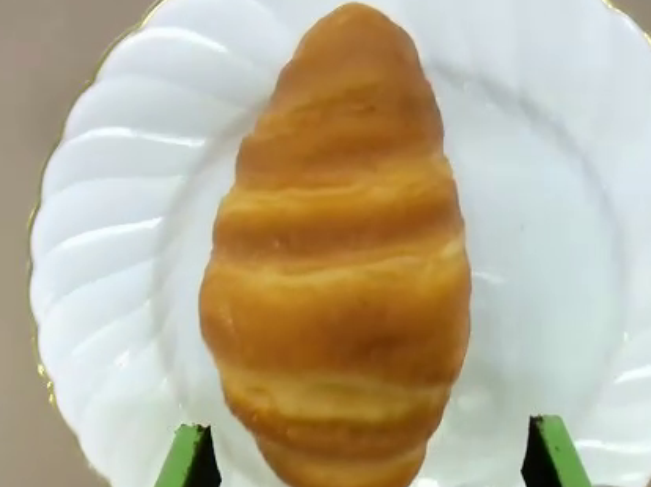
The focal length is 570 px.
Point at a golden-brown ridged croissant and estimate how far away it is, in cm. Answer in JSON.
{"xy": [340, 253], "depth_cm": 12.5}
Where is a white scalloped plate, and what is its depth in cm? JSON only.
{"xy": [595, 206], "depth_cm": 15.3}
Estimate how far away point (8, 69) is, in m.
0.151
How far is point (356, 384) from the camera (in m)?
0.126
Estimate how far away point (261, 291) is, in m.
0.128
